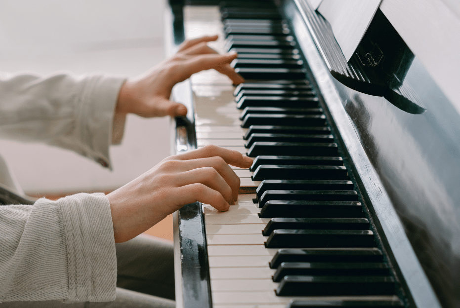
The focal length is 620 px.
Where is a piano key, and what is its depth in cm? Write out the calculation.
Pixel: (330, 269)
Endpoints: (276, 270), (388, 268)
Span in the image = sqrt((388 - 276)^2 + (270 - 268)^2) = 112 px
Real span: about 8.9 cm
Distance = focal length * real span / span in the image = 620 * 8.9 / 112 = 49.3 cm
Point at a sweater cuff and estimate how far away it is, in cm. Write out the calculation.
Pixel: (89, 248)
Endpoints: (84, 193), (94, 301)
Span in the image = sqrt((94 - 84)^2 + (301 - 193)^2) = 108 px
Real span: about 9.2 cm
Distance = focal length * real span / span in the image = 620 * 9.2 / 108 = 52.8 cm
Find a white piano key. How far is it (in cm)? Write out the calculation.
Pixel: (240, 250)
Endpoints: (207, 250), (277, 250)
Span in the image = 277 - 207 = 70 px
Real span: about 5.8 cm
Distance = focal length * real span / span in the image = 620 * 5.8 / 70 = 51.4 cm
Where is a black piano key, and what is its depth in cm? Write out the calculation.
Pixel: (336, 285)
Endpoints: (276, 288), (394, 285)
Span in the image = sqrt((394 - 276)^2 + (288 - 285)^2) = 118 px
Real span: about 9.2 cm
Distance = focal length * real span / span in the image = 620 * 9.2 / 118 = 48.3 cm
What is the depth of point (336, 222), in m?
0.533
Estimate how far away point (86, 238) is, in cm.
52.6
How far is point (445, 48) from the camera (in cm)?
48.3
